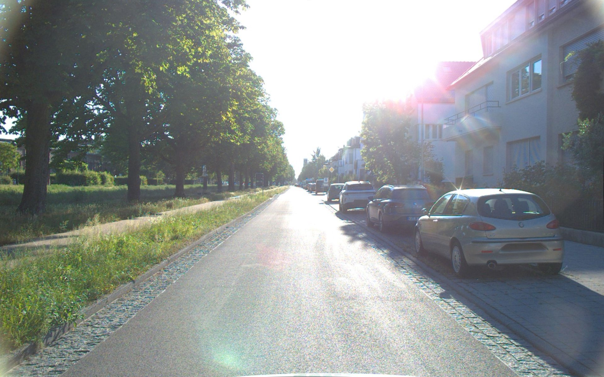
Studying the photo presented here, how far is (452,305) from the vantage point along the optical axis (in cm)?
657

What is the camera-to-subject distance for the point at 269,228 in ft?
54.0

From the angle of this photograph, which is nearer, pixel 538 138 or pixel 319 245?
pixel 319 245

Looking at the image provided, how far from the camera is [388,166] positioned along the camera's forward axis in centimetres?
3989

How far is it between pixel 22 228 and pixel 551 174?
13848mm

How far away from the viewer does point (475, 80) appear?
27657mm

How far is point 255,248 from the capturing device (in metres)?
11.5

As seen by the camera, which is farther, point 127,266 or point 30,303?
point 127,266

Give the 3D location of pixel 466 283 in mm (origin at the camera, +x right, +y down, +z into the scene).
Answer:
(2450, 1436, 7801)

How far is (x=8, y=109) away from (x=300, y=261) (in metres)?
11.6

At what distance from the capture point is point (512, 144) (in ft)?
75.5

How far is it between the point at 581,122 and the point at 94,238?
1364 cm

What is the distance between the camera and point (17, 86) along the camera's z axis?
12662mm

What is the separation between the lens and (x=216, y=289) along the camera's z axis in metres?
6.98

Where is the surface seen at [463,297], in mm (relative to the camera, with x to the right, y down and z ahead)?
(2150, 1480, 6993)

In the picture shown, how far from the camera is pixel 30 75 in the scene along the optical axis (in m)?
14.6

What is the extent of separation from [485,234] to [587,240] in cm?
580

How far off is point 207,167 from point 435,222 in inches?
1715

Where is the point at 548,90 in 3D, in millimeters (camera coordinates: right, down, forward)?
(9250, -3486, 19482)

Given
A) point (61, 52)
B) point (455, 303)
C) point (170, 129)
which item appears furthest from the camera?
point (170, 129)

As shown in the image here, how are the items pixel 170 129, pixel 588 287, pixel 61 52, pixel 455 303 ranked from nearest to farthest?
1. pixel 455 303
2. pixel 588 287
3. pixel 61 52
4. pixel 170 129

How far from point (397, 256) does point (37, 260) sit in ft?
22.2
